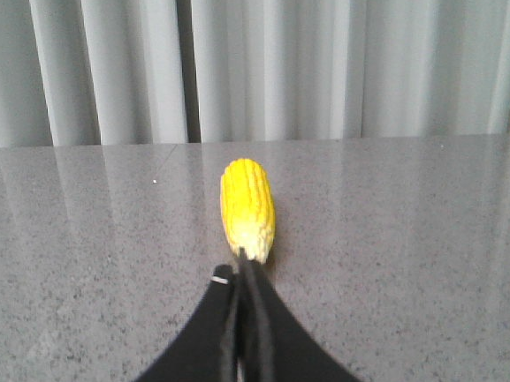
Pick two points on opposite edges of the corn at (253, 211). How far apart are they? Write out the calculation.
True size ≈ 4.7 cm
Edges: (221, 211), (275, 211)
Size in the image = 275 − 221 = 54 px
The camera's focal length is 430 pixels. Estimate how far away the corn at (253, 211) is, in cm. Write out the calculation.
Depth = focal length × true size / size in the image = 430 × 4.7 / 54 = 37.4 cm
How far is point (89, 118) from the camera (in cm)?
78.5
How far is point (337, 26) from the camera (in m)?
0.67
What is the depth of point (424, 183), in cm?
52.1
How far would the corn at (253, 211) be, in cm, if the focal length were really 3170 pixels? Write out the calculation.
Depth = focal length × true size / size in the image = 3170 × 4.7 / 54 = 275.9 cm
